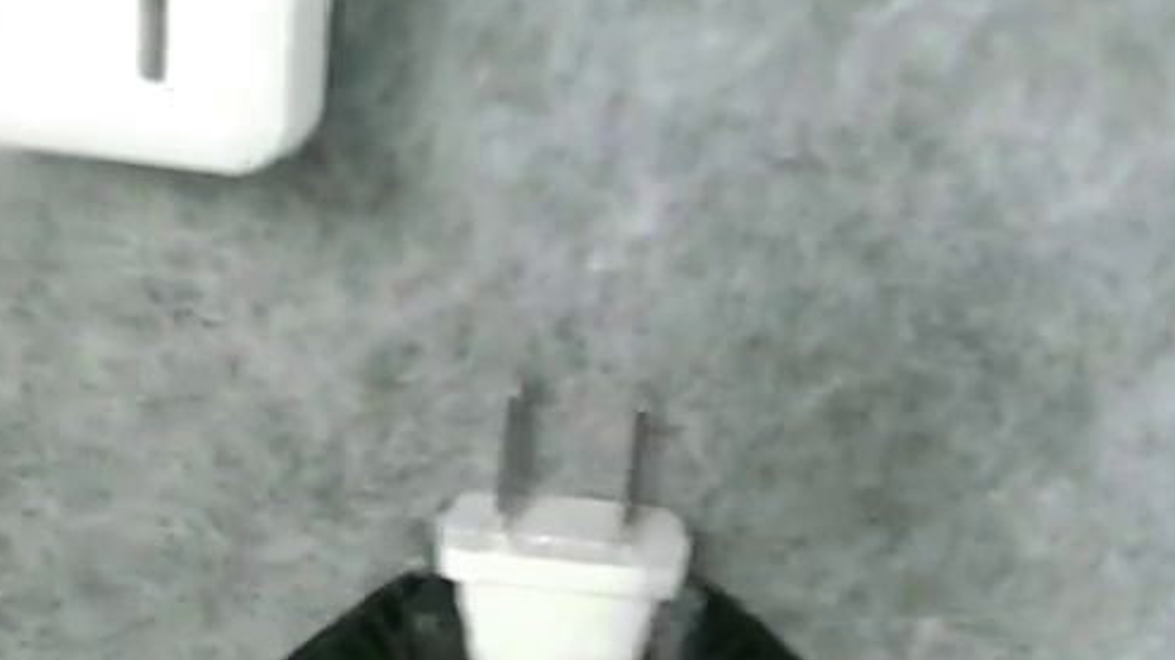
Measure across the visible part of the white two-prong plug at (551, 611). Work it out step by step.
True span ≈ 2.3 cm
Endpoints: (436, 562), (642, 650)
Apparent span = √((642 - 436)² + (650 - 562)²) = 224 px
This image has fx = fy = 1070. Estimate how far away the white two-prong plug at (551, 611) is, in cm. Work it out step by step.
Depth = focal length × true span / apparent span = 1070 × 2.3 / 224 = 11.0 cm
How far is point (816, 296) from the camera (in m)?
0.106
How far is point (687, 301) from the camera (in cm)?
10.6
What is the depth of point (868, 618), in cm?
12.5
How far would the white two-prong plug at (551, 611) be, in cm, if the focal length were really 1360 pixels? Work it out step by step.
Depth = focal length × true span / apparent span = 1360 × 2.3 / 224 = 14.0 cm
